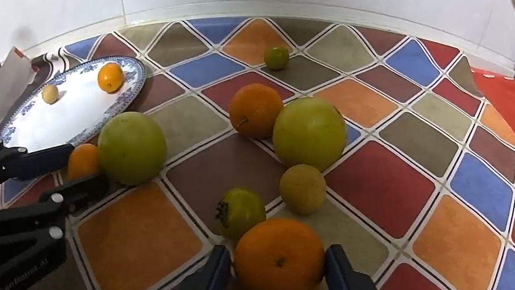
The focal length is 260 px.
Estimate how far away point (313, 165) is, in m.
0.162
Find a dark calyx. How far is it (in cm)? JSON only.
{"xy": [222, 212], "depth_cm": 13.2}
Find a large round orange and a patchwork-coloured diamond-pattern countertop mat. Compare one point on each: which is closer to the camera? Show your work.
Large round orange: at (279, 260), depth ≈ 10.4 cm
Patchwork-coloured diamond-pattern countertop mat: at (380, 181), depth ≈ 17.9 cm
Compare the depths: 10.4 < 17.9
Closer: large round orange
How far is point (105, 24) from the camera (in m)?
0.285
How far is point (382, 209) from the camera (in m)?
0.163
